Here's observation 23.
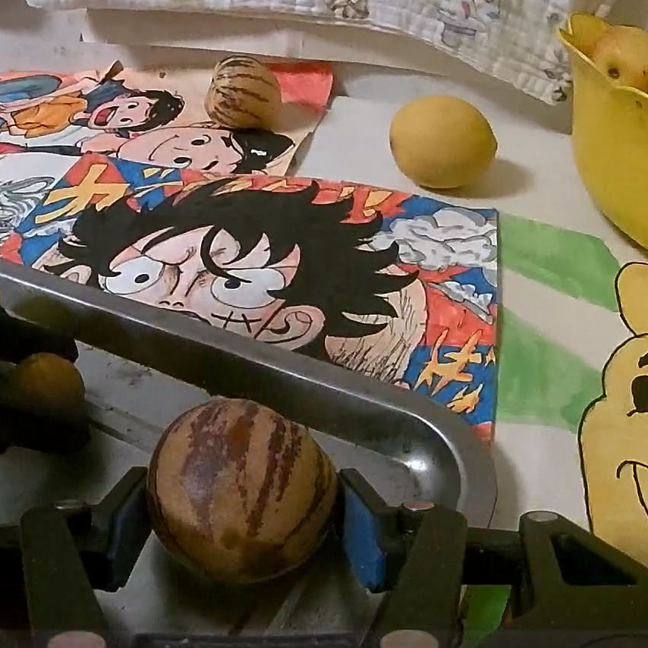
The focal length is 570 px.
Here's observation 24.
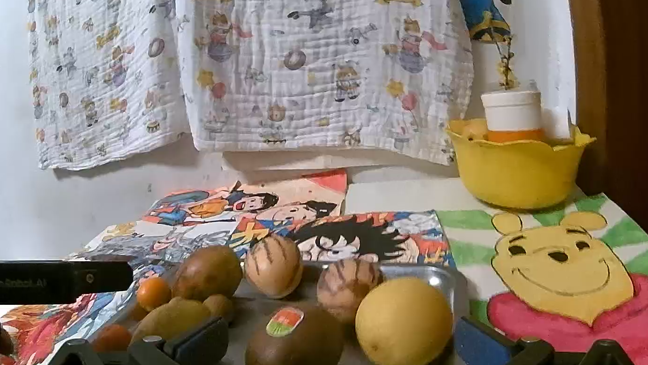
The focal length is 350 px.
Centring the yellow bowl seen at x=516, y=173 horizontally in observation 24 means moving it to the left.
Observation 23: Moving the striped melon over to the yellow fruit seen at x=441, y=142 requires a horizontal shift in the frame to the right.
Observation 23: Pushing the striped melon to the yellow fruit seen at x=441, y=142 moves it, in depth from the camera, farther
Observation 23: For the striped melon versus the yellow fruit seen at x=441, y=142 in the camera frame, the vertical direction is down.
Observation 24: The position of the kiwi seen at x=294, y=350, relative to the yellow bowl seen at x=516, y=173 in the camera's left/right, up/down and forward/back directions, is 9.1 in to the left, 5.2 in down and 7.7 in back.
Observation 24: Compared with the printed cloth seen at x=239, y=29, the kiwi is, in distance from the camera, closer.
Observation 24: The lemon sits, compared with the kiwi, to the right in the photo.
